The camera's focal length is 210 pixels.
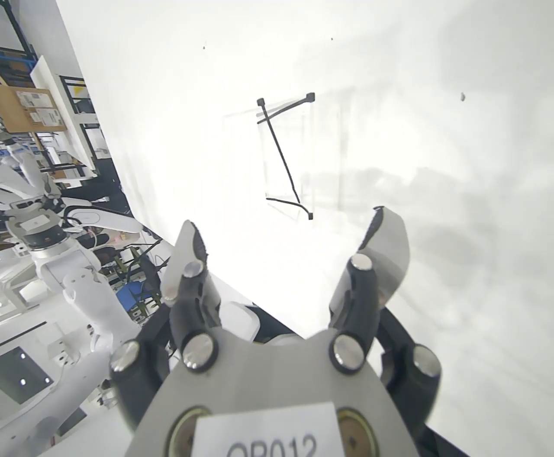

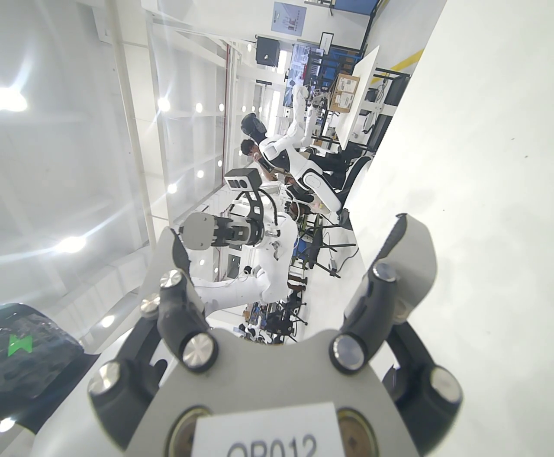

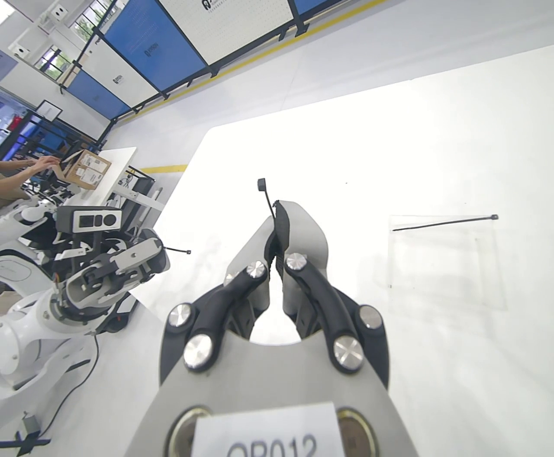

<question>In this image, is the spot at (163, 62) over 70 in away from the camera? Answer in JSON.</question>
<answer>{"answer": true}</answer>
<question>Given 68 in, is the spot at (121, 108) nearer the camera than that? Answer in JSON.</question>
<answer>{"answer": false}</answer>
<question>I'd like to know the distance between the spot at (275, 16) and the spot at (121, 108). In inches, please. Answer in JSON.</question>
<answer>{"answer_in": 144.4}</answer>
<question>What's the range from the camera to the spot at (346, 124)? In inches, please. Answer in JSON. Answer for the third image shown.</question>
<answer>{"answer_in": 15.5}</answer>
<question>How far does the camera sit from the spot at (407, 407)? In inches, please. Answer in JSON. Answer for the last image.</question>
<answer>{"answer_in": 7.7}</answer>
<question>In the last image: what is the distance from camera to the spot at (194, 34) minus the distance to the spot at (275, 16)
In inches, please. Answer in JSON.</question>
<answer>{"answer_in": 14.5}</answer>
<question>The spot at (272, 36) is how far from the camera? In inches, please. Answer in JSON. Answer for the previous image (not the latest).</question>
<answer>{"answer_in": 161.9}</answer>
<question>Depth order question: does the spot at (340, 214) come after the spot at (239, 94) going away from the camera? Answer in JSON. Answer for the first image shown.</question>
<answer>{"answer": false}</answer>
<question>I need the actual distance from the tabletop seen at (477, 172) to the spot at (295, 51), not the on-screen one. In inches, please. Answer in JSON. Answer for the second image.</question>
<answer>{"answer_in": 212.0}</answer>
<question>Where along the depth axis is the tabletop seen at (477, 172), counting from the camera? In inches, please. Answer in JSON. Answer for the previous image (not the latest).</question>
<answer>{"answer_in": 8.6}</answer>
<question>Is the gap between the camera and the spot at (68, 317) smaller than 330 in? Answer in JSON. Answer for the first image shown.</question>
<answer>{"answer": true}</answer>
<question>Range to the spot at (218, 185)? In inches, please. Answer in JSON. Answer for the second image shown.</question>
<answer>{"answer_in": 233.6}</answer>
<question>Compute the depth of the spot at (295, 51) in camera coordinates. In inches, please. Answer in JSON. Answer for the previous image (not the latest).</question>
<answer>{"answer_in": 167.2}</answer>
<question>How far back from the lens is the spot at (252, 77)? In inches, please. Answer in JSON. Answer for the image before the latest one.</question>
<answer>{"answer_in": 203.6}</answer>
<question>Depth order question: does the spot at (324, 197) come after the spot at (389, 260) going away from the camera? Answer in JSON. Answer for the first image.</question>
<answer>{"answer": true}</answer>
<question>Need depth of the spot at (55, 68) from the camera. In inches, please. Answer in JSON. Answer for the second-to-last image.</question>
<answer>{"answer_in": 91.3}</answer>
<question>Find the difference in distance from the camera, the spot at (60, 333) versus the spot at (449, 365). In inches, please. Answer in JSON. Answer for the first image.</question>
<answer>{"answer_in": 146.1}</answer>
